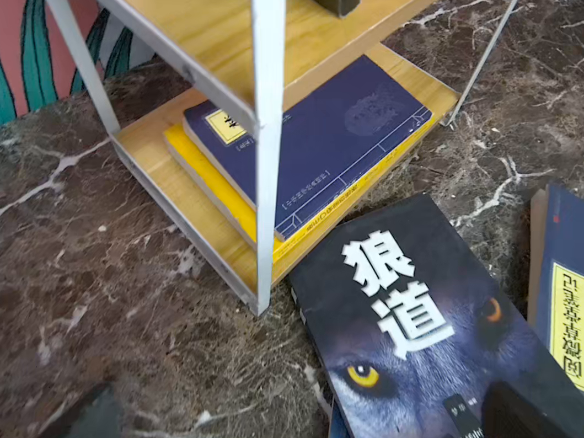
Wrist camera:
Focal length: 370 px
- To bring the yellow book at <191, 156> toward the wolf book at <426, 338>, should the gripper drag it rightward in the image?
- yes
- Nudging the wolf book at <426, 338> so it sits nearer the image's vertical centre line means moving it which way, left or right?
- left
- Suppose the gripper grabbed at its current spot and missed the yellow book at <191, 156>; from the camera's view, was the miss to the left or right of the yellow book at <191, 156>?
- right
